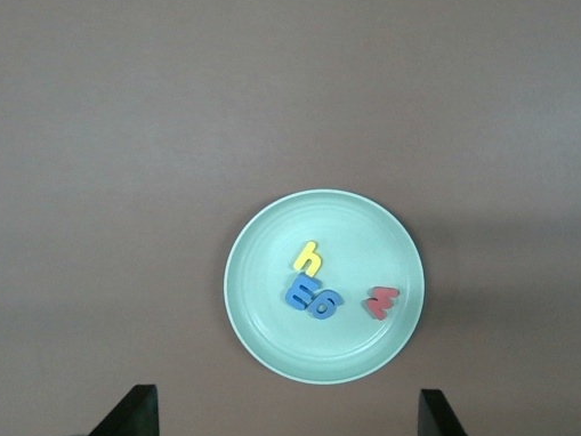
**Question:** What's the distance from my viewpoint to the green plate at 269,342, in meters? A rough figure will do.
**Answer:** Around 0.46 m.

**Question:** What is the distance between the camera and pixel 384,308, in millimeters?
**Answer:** It's about 456 mm away.

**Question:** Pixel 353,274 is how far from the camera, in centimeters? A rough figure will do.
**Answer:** Depth: 46 cm.

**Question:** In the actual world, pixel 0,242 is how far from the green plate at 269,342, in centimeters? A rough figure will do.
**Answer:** About 30 cm apart.

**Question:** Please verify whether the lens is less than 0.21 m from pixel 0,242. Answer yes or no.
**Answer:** no

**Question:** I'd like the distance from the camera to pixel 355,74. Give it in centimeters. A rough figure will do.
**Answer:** 45 cm from the camera.

